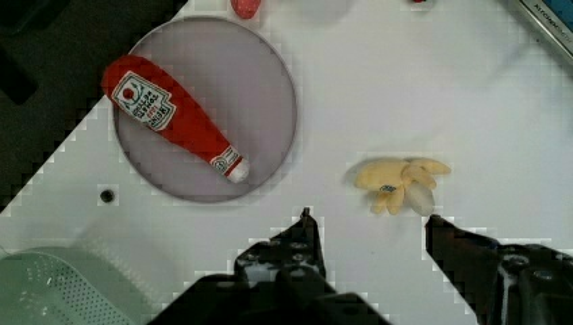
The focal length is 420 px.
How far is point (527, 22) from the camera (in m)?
0.60
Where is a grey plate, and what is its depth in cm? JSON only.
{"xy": [270, 81], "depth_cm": 57.2}
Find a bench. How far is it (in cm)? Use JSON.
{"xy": [487, 122], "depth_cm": 59.7}
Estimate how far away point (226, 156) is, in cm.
52.4
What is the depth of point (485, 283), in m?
0.13
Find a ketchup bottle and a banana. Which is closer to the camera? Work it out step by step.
Ketchup bottle: at (172, 118), depth: about 50.3 cm
Banana: at (400, 183), depth: about 56.4 cm
Compare the depths: 50.3 < 56.4
Closer to the camera: ketchup bottle
